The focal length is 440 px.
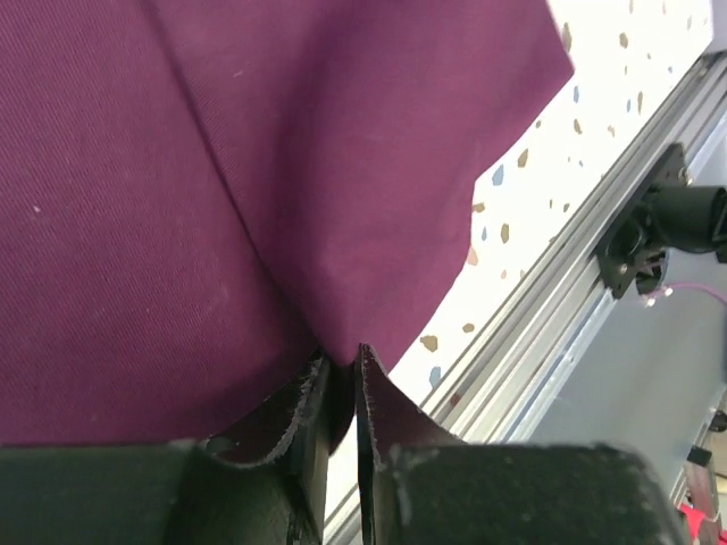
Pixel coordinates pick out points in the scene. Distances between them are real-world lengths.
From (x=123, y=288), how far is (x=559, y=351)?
365mm

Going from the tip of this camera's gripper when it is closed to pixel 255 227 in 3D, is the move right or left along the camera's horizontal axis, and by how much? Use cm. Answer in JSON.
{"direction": "left", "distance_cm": 3.5}

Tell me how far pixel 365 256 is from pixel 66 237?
99 millimetres

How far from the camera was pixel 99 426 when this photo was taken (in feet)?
0.455

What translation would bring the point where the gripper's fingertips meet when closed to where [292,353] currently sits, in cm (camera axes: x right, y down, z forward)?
(-2.3, 0.6, 2.8)

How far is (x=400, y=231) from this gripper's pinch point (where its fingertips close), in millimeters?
64

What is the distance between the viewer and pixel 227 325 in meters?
0.158

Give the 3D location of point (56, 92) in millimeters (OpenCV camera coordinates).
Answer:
(-87, -51, 122)

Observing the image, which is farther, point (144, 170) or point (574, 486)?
point (144, 170)

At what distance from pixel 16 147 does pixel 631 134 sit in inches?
19.13

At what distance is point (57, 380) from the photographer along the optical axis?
130 millimetres

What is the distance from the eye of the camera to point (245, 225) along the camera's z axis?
0.165 m

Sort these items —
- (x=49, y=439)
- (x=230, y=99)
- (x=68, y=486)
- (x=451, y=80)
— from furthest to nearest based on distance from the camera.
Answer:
(x=451, y=80), (x=230, y=99), (x=49, y=439), (x=68, y=486)

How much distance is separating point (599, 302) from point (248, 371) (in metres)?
0.377

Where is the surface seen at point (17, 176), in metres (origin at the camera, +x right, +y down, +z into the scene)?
(-0.095, -0.027, 0.118)

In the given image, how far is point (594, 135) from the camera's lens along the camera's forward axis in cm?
38.9

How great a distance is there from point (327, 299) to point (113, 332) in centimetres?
6.9

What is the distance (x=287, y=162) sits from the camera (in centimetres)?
16.7

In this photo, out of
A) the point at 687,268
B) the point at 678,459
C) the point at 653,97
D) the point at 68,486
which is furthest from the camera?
the point at 678,459

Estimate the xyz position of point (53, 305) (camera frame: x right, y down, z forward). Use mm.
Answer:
(-92, 9, 127)

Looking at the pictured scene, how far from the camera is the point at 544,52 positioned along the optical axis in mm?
233

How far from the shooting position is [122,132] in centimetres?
13.3

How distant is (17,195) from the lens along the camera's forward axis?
11.8cm

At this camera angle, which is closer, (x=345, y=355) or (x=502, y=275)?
(x=345, y=355)

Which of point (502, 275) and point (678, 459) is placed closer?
point (502, 275)

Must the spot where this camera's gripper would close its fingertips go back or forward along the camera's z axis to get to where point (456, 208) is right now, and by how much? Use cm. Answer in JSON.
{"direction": "forward", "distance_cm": 7.2}

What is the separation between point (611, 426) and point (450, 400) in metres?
0.291
